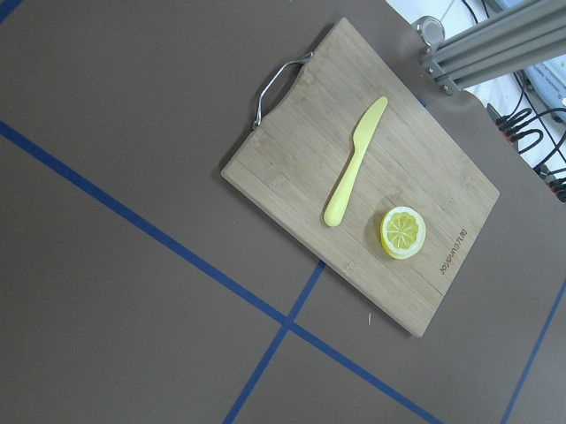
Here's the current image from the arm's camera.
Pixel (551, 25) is 16.4 centimetres above the tabletop.
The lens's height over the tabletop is 42.7 centimetres.
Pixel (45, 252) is 0.0 centimetres above the tabletop.
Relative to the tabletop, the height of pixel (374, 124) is 1.5 centimetres.
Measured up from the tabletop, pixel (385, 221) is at 3.1 centimetres.
